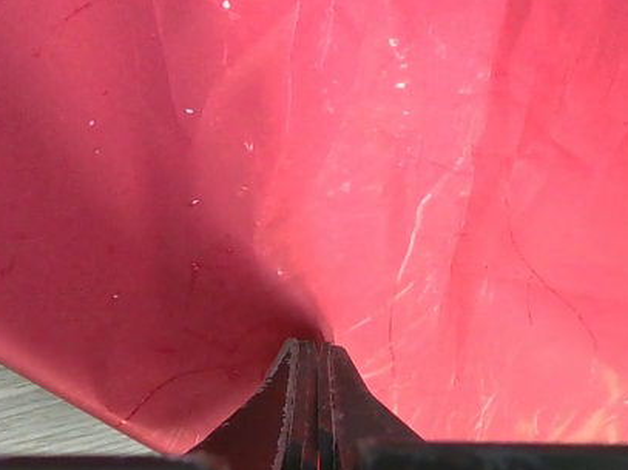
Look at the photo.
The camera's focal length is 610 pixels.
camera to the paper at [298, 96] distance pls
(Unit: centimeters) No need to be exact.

It's about 13 cm away.

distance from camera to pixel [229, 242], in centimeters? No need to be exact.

13 cm.

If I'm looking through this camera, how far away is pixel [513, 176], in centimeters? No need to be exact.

I'd say 15 cm.

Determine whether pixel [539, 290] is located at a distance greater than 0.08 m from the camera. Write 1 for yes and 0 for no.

1

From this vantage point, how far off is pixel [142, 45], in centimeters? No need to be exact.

The depth is 11 cm.

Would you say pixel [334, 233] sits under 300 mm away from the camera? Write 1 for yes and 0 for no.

1

